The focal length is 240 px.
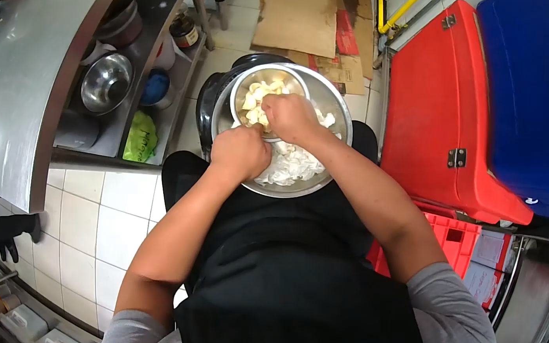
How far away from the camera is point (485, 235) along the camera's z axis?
1102 millimetres

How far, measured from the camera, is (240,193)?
546mm

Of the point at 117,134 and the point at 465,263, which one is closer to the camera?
the point at 117,134

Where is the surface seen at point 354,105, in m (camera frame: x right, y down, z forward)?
(0.413, -0.345, 1.172)

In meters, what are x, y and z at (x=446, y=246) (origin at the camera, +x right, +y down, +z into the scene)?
(0.570, 0.235, 0.621)

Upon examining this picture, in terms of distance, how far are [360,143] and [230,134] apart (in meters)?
0.39

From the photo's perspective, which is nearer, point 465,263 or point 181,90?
point 465,263

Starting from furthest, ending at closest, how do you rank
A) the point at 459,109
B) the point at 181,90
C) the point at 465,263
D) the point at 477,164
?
the point at 181,90
the point at 465,263
the point at 459,109
the point at 477,164

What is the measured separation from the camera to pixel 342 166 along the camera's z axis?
0.43 meters

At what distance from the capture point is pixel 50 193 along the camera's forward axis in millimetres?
934

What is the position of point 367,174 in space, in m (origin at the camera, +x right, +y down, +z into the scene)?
(0.163, 0.003, 0.403)

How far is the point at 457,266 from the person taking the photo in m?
0.63

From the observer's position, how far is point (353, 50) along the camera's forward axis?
1.14m

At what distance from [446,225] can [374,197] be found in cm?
46.7

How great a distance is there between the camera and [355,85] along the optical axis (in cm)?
114.1

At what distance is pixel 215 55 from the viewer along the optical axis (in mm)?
1079

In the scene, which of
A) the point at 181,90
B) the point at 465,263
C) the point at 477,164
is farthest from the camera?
the point at 181,90

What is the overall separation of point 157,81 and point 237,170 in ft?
2.11

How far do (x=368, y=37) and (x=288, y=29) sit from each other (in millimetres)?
482

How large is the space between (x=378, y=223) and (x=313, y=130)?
208 millimetres

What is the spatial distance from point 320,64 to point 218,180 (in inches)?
39.92

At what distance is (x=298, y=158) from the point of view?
548 millimetres
